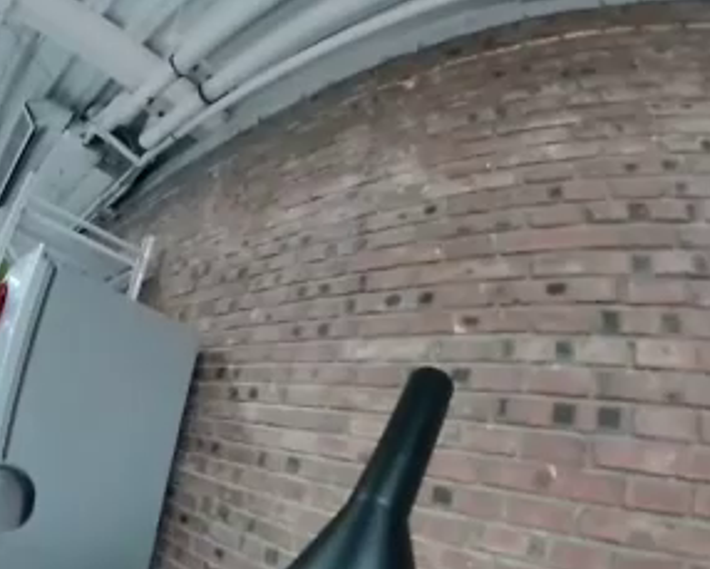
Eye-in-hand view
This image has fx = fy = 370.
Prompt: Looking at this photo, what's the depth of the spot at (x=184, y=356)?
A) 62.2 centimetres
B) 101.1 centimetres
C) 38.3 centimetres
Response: B

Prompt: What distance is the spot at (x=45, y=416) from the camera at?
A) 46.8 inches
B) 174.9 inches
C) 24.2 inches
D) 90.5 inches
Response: C

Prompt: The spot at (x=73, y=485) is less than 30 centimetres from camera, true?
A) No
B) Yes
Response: A

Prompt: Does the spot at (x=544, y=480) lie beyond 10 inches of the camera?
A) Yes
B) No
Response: A

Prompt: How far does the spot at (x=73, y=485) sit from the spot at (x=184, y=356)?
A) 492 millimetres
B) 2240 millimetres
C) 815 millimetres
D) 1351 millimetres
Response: A

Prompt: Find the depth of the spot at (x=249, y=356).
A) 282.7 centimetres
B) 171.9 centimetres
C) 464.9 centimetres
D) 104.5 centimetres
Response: D

